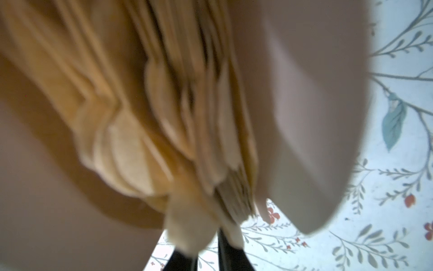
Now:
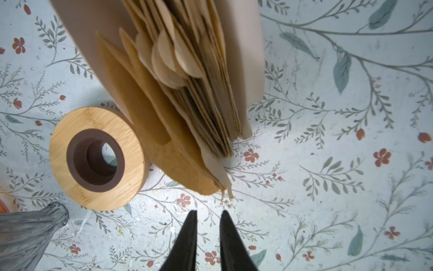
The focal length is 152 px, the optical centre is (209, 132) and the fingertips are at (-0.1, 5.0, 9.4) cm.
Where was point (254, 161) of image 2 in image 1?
[274, 222]
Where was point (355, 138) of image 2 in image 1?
[402, 205]
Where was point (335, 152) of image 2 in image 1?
[376, 219]
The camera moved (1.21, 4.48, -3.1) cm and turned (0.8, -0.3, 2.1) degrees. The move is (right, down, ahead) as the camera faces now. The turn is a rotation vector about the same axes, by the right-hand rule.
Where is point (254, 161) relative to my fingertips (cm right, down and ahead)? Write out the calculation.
Match in image 1: (274, 222)
Lens distortion: small
Corrected for the turn = (274, 222) rotated by (-0.8, 0.3, -2.1) degrees = (279, 223)
Disparity in y = 223 − 161 = 62 px
Pixels from centre = 223 − 132 = 91 px
Depth = (focal length × move down − pixels from centre × move ahead) ÷ disparity = (152 × 4.48 − 91 × (-3.1)) ÷ 62 = (680.96 − (-282.1)) ÷ 62 = 963.06 ÷ 62 = 15.5 cm
Right of the camera ≈ 4.6 cm
Down from the camera ≈ 2.8 cm
Offset = (right, down, depth) − fingertips = (4.6, 2.8, 15.5) − (-0.1, 5.0, 9.4) = (4.7, -2.2, 6.1) cm
Would closing now pinch that exact spot? no
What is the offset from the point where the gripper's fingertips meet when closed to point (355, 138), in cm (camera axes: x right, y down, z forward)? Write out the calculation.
Match in image 1: (402, 205)
Lens distortion: small
Corrected for the turn = (402, 205) rotated by (-0.8, 0.3, -2.1) degrees = (408, 201)
Disparity in y = 201 − 138 = 63 px
Pixels from centre = 201 − 132 = 69 px
Depth = (focal length × move down − pixels from centre × move ahead) ÷ disparity = (152 × 4.48 − 69 × (-3.1)) ÷ 63 = (680.96 − (-213.9)) ÷ 63 = 894.86 ÷ 63 = 14.2 cm
Right of the camera = (x − centre x) × depth ÷ focal length = (355 − 209) × 14.2 ÷ 152 = 13.6 cm
Down from the camera = (y − centre y) × depth ÷ focal length = (138 − 132) × 14.2 ÷ 152 = 0.6 cm
Offset = (right, down, depth) − fingertips = (13.6, 0.6, 14.2) − (-0.1, 5.0, 9.4) = (13.7, -4.4, 4.8) cm
Would closing now pinch that exact spot? no
